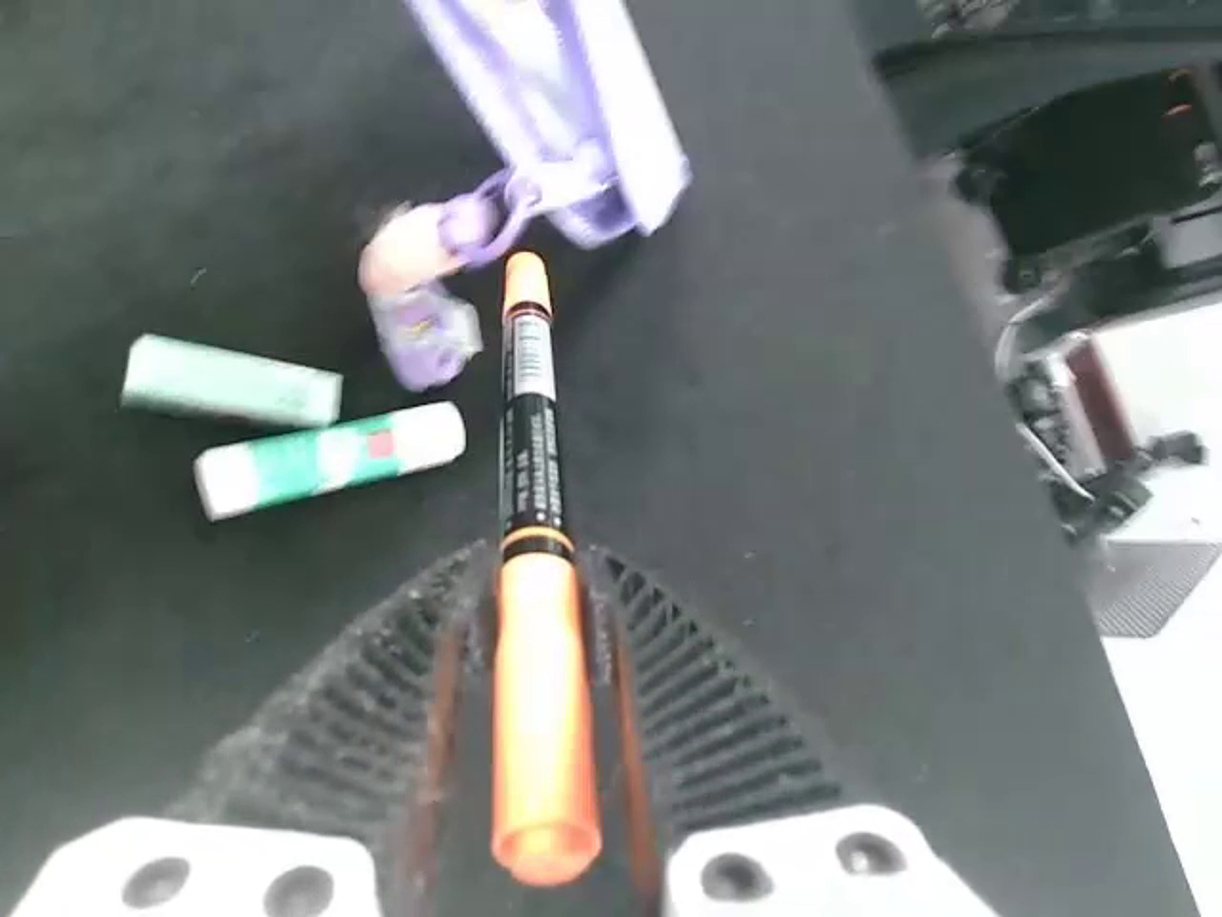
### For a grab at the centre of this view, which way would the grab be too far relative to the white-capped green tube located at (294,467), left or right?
right

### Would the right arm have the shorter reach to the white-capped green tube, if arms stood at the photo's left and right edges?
no

